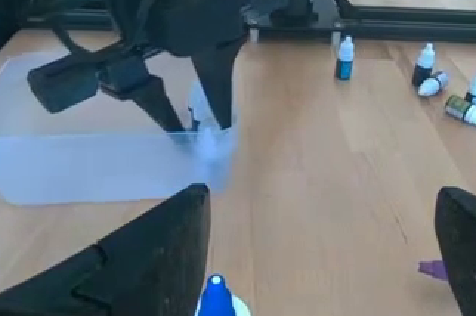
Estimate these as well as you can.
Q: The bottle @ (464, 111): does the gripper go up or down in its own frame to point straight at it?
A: The gripper should go down.
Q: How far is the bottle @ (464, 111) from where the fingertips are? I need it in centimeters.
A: 41.8 centimeters, roughly.
